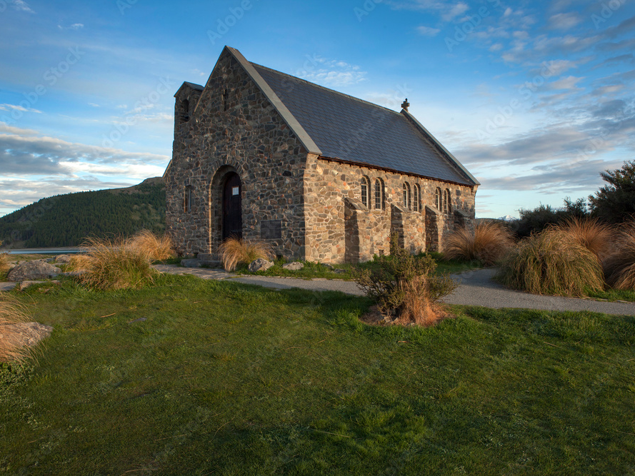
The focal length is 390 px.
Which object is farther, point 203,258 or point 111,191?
point 111,191

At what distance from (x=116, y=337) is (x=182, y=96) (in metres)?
15.4

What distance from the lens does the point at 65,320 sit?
262 inches

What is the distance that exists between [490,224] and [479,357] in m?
13.0

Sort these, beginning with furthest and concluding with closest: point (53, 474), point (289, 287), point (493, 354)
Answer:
point (289, 287), point (493, 354), point (53, 474)

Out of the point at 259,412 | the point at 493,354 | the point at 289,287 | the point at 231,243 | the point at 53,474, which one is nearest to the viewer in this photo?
the point at 53,474

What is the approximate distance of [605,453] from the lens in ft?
10.1

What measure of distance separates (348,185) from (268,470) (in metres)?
12.9

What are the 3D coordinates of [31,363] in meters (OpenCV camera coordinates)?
(-3.59, 1.57, 4.92)

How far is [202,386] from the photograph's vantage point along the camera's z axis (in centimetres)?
434

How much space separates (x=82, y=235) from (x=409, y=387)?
39.3m

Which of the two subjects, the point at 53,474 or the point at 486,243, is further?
the point at 486,243

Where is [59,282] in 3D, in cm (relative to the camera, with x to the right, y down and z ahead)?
(-588, 101, 894)

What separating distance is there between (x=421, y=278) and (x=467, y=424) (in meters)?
3.09

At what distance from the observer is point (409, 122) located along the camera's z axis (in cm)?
2483

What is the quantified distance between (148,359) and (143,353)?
0.22 m

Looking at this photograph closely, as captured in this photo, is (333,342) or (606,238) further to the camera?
(606,238)

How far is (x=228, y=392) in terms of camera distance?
165 inches

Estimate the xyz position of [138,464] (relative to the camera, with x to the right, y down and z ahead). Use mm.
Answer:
(-1373, 1739, 2999)

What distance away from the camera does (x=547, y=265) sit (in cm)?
880

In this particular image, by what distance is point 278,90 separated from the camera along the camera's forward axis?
1585cm

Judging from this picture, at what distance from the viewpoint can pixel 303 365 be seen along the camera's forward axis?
489 cm

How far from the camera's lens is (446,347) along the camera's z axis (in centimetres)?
536
